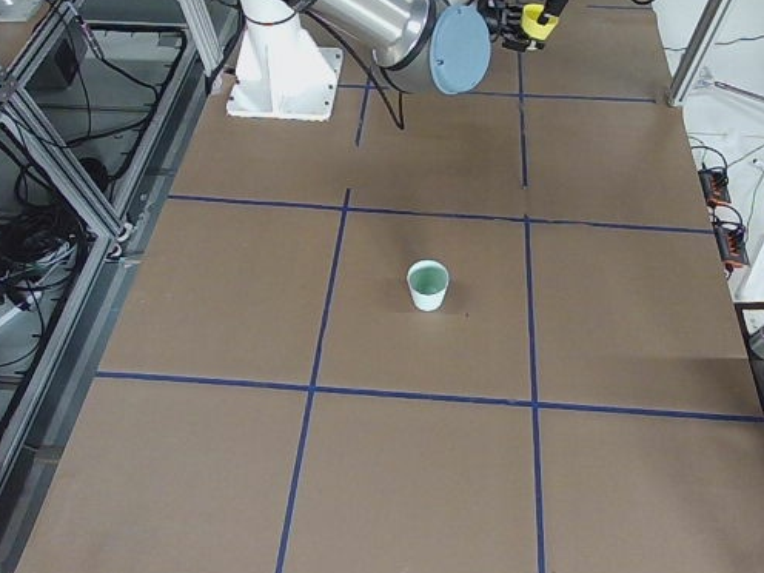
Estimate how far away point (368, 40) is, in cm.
74.6
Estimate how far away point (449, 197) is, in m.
1.271
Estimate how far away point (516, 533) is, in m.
0.891
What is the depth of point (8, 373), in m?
1.789
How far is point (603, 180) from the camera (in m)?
1.303
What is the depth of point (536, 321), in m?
1.101
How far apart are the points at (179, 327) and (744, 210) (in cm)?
129.1
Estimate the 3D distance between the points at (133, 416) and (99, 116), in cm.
185.9
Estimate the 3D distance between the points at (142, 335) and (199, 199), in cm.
32.7
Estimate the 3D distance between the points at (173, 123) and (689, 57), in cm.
211.6
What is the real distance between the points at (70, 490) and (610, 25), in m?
1.667
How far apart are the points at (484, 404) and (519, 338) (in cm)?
14.8
